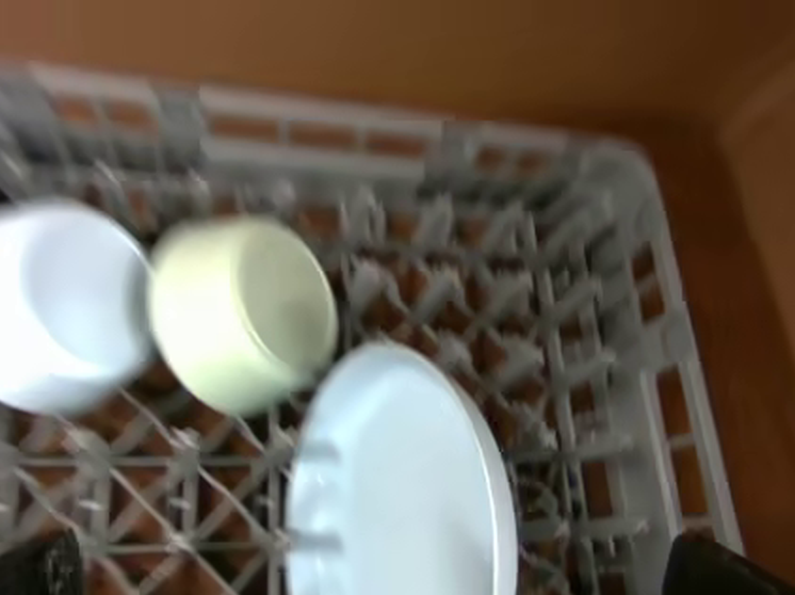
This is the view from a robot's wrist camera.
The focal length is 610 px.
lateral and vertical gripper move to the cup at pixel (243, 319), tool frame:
Left by 3 in, down by 2 in.
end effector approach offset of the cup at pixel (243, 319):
9 in.
